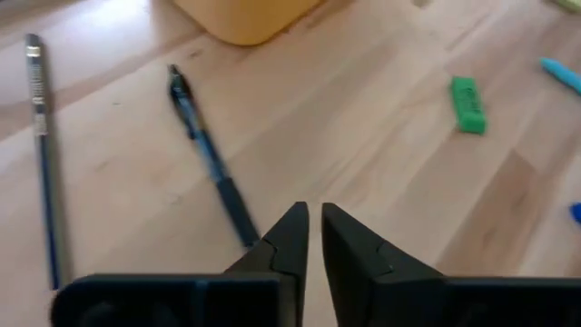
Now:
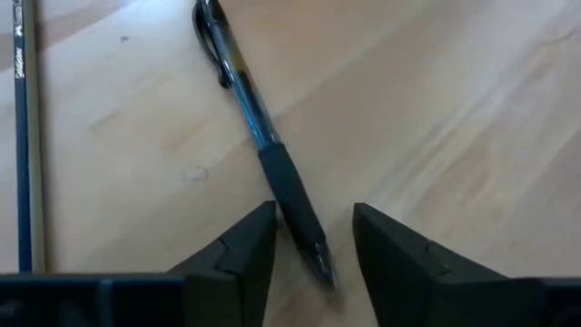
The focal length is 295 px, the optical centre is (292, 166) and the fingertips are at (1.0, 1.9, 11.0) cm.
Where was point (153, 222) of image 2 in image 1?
[144, 235]
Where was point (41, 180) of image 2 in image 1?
[60, 208]
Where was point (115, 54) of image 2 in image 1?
[109, 116]
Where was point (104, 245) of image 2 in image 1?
[110, 254]
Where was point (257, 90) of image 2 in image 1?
[214, 141]
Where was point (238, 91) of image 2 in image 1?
[201, 143]
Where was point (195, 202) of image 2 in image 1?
[173, 218]
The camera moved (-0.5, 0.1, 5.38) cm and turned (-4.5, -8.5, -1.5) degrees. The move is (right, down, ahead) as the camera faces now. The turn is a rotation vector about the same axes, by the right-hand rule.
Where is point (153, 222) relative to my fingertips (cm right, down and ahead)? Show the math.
Match in image 1: (144, 235)
Lens distortion: small
With the camera's turn undone = (144, 235) rotated by (4.5, 8.5, 1.5) degrees = (196, 205)
Shift in x = 196 - 153 = 43 px
Pixels from centre = 196 - 292 = -96 px
Depth = (focal length × move right - pixels from centre × move ahead) / shift = (295 × (-0.5) - (-96) × 5.38) / 43 = (-147.5 - (-516.48)) / 43 = 368.98 / 43 = 8.6 cm
Right of the camera = (x - centre x) × depth / focal length = (153 - 292) × 8.6 / 295 = -4.1 cm
Down from the camera = (y - centre y) × depth / focal length = (222 - 166) × 8.6 / 295 = 1.6 cm
Offset = (right, down, depth) - fingertips = (-4.1, 1.6, 8.6) - (1.0, 1.9, 11.0) = (-5.1, -0.3, -2.4) cm
Between the fingers? no
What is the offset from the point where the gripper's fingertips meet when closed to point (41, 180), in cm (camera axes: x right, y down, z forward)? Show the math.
Match in image 1: (60, 208)
Lens distortion: small
With the camera's turn undone = (60, 208) rotated by (4.5, 8.5, 1.5) degrees = (125, 177)
Shift in x = 125 - 41 = 84 px
Pixels from centre = 125 - 292 = -167 px
Depth = (focal length × move right - pixels from centre × move ahead) / shift = (295 × (-0.5) - (-167) × 5.38) / 84 = (-147.5 - (-898.46)) / 84 = 750.96 / 84 = 8.9 cm
Right of the camera = (x - centre x) × depth / focal length = (41 - 292) × 8.9 / 295 = -7.6 cm
Down from the camera = (y - centre y) × depth / focal length = (180 - 166) × 8.9 / 295 = 0.4 cm
Offset = (right, down, depth) - fingertips = (-7.6, 0.4, 8.9) - (1.0, 1.9, 11.0) = (-8.6, -1.5, -2.1) cm
Between the fingers? no
